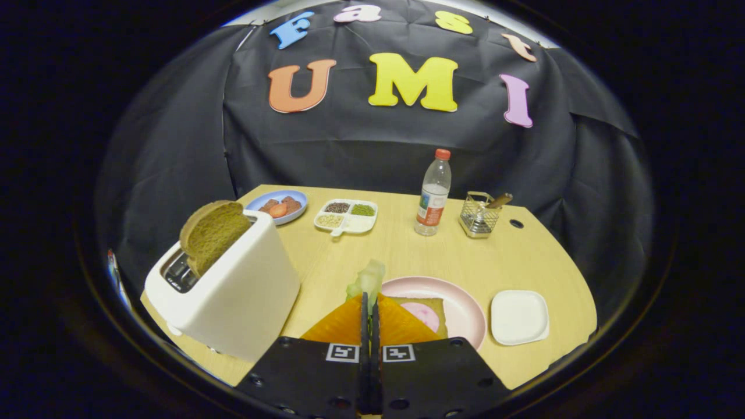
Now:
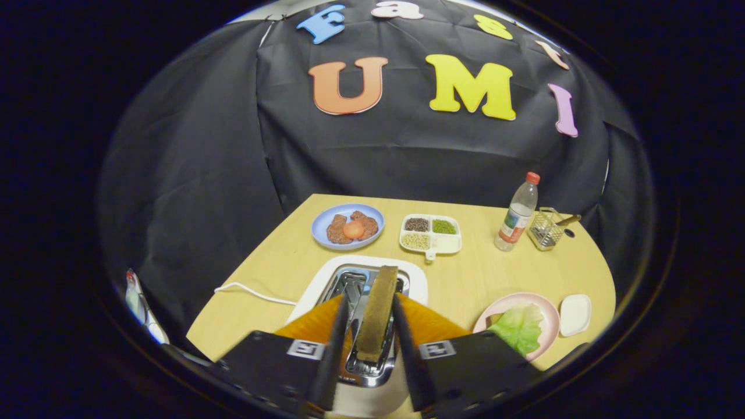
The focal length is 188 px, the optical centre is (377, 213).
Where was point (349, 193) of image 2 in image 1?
[293, 184]
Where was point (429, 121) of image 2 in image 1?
[368, 115]
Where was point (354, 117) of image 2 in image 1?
[301, 114]
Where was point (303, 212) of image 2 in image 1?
[246, 198]
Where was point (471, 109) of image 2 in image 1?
[409, 103]
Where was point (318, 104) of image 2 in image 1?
[271, 104]
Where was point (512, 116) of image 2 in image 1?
[453, 108]
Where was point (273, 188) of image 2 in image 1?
[229, 179]
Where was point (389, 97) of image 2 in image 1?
[332, 95]
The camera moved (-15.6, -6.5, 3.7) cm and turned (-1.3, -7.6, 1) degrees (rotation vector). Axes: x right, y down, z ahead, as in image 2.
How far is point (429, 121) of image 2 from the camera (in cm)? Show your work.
In image 1: (368, 115)
Lens distortion: too large to triangulate
Estimated depth ~ 59.4 cm
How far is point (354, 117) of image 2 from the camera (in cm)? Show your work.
In image 1: (301, 114)
Lens distortion: too large to triangulate
Estimated depth ~ 61.0 cm
